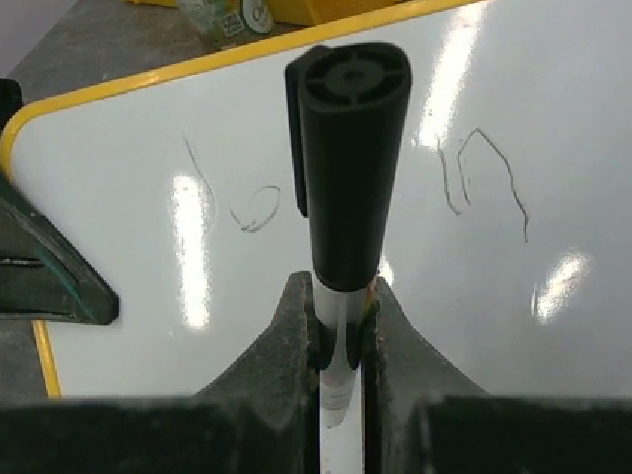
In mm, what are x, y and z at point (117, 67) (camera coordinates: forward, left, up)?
(603, 203, 173)

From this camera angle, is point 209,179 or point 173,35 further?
point 173,35

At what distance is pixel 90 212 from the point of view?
0.24 m

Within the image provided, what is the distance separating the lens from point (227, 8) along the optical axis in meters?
0.46

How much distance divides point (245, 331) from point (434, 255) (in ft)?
0.26

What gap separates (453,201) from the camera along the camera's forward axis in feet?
0.67

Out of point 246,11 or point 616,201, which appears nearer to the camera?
point 616,201

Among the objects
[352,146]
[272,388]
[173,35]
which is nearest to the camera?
[352,146]

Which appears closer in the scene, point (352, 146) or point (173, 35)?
point (352, 146)

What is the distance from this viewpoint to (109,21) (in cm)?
65.9

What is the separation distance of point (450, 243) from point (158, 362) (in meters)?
0.13

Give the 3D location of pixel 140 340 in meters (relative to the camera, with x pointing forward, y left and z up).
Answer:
(0.244, 0.071, -0.042)

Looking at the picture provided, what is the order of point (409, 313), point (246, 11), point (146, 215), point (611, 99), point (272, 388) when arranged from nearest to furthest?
point (272, 388)
point (611, 99)
point (409, 313)
point (146, 215)
point (246, 11)

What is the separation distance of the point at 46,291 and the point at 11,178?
0.169 feet

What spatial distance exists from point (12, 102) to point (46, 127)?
0.04 meters

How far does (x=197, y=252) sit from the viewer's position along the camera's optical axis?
0.23 m

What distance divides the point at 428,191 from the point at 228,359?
103 mm

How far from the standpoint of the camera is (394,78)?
2.42 inches

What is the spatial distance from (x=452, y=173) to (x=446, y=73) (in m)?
0.04

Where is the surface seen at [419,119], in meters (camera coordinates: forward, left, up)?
(0.204, -0.037, 0.042)

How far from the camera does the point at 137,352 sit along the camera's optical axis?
0.803 ft

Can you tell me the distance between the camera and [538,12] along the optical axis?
0.19 m

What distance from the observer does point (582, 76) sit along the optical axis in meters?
0.19
